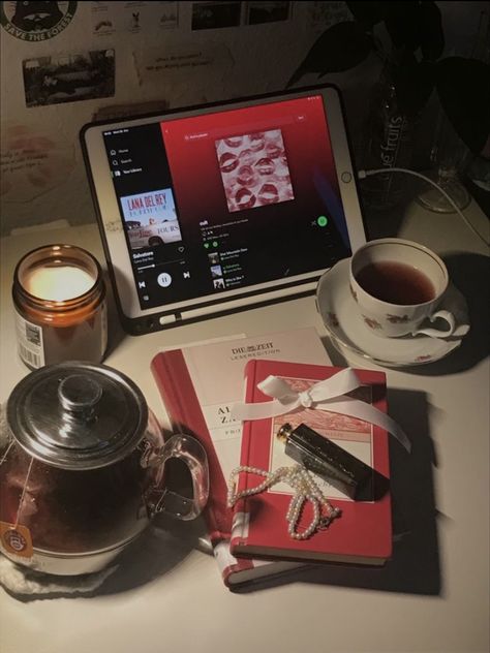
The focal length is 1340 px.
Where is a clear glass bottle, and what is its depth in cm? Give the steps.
Position in the image: (387, 145)
Edge pixels: (384, 209), (390, 64)
Apparent span = √((390 − 384)² + (209 − 64)²) = 145 px
True span ≈ 14.0 cm
Distance = focal length × true span ÷ apparent span = 1340 × 14.0 ÷ 145 = 129.4 cm
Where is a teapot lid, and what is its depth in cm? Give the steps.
Position in the image: (77, 414)
Edge pixels: (6, 411), (147, 417)
Apparent span = √((147 − 6)² + (417 − 411)²) = 141 px
True span ≈ 10.1 cm
Distance = focal length × true span ÷ apparent span = 1340 × 10.1 ÷ 141 = 96.0 cm
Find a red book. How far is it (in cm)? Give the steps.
Position in the image: (213, 425)
Edge pixels: (223, 580), (225, 340)
Apparent span = √((225 − 223)² + (580 − 340)²) = 240 px
True span ≈ 20.1 cm
Distance = focal length × true span ÷ apparent span = 1340 × 20.1 ÷ 240 = 112.2 cm
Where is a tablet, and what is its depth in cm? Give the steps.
Position in the image: (221, 204)
Edge pixels: (103, 243), (349, 162)
Apparent span = √((349 − 103)² + (243 − 162)²) = 259 px
True span ≈ 23.2 cm
Distance = focal length × true span ÷ apparent span = 1340 × 23.2 ÷ 259 = 120.0 cm
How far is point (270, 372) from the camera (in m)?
1.11
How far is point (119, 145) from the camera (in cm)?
116.6
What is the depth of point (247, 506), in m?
1.03
